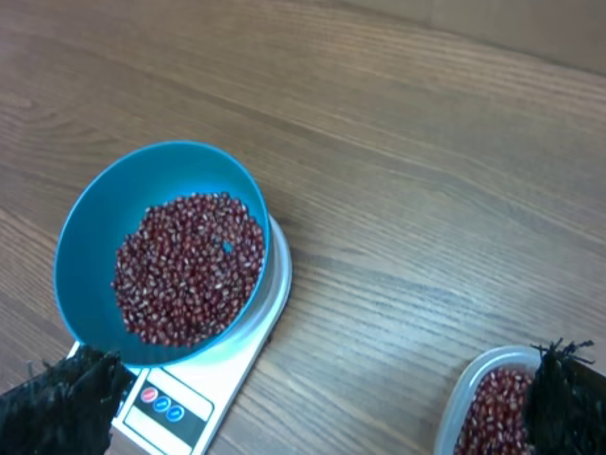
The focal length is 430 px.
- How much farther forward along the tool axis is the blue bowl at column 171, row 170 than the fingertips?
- approx. 10 inches
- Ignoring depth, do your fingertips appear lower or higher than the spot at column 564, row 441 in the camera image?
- higher
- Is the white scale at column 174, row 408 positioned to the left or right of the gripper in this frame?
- left
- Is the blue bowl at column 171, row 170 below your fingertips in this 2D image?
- no
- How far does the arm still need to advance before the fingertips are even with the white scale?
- approx. 7 inches
